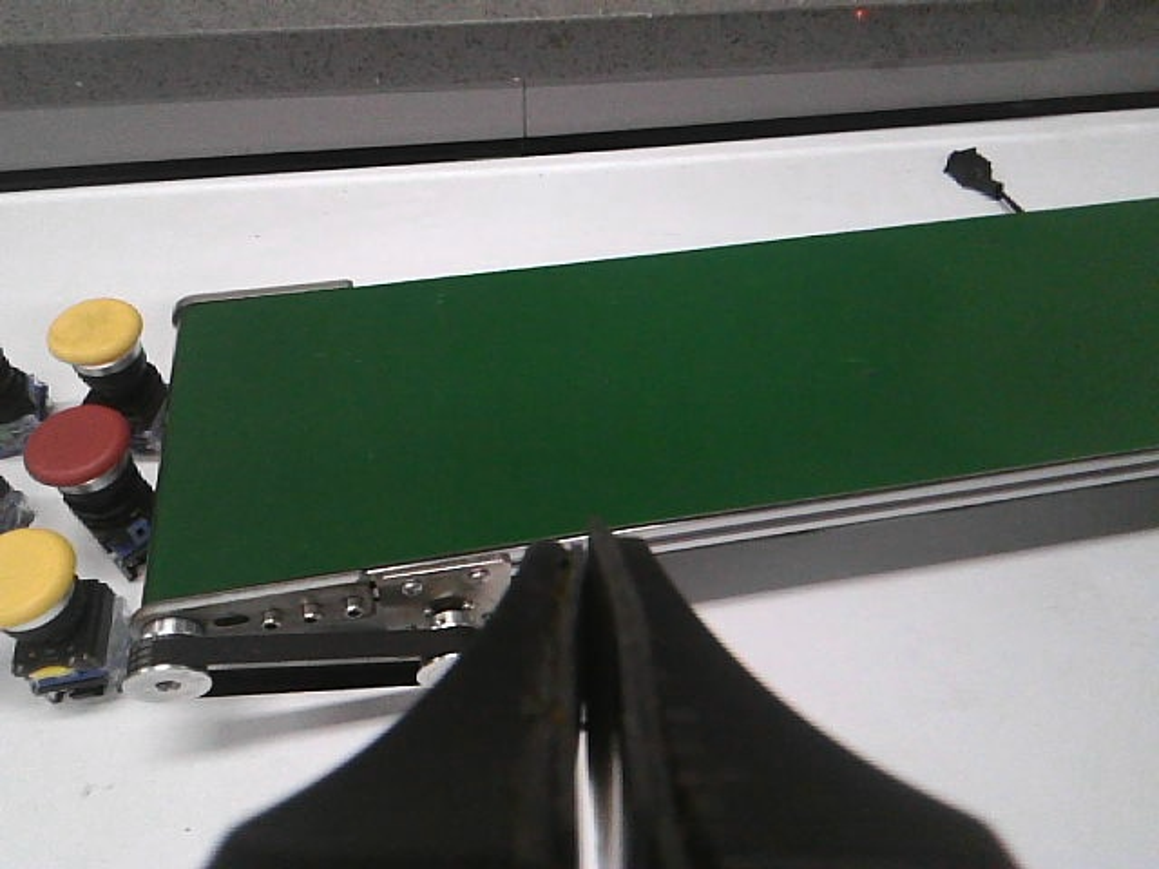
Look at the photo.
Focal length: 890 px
In the real world, how wide is the red button seen at (78, 444) (millimetres)? Roughly is fine. Digits only.
38

